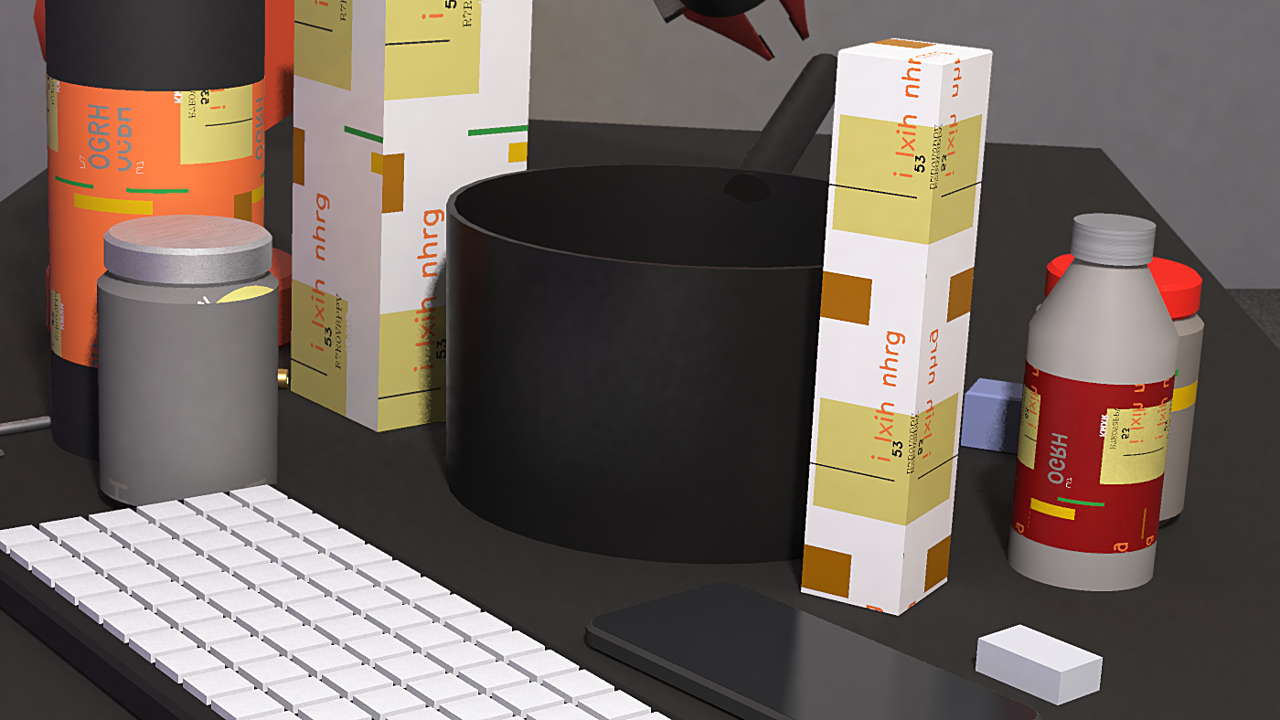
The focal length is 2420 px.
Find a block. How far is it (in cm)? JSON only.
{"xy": [1039, 664], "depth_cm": 80.3}
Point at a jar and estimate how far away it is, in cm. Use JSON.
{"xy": [186, 359], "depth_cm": 91.0}
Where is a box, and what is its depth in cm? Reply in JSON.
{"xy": [894, 321], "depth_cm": 84.5}
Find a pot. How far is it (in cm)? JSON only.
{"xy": [643, 352], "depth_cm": 89.1}
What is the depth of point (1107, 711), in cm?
79.6
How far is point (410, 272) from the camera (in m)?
1.042
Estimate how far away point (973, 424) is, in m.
1.067
